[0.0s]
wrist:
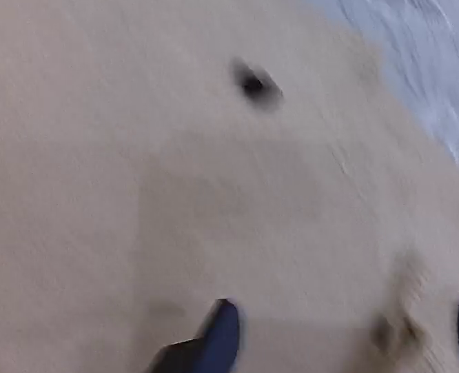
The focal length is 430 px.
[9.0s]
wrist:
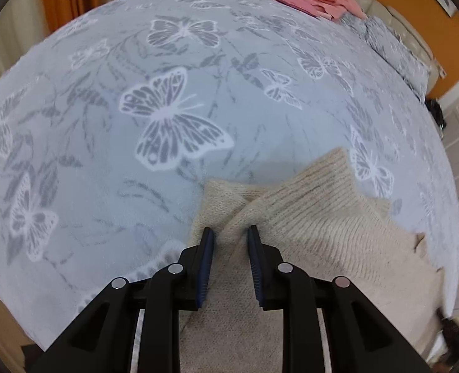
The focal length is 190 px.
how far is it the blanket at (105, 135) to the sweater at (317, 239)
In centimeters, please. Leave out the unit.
19.2
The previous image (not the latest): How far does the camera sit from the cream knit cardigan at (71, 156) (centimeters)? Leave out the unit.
14.3
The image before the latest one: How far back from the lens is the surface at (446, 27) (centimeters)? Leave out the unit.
31.1
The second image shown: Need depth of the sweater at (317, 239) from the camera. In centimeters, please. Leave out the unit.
13.5
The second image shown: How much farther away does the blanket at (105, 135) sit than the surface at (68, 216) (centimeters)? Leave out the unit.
2.8
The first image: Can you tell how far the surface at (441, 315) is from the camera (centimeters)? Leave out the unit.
19.6
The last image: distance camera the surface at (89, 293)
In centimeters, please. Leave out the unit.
9.2
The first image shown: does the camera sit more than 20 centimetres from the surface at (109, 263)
no
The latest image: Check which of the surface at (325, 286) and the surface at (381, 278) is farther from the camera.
surface at (381, 278)
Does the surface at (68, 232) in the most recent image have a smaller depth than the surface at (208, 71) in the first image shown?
yes
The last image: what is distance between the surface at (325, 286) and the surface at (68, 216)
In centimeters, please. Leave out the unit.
16.8
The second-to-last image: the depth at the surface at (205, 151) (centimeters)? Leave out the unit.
16.7
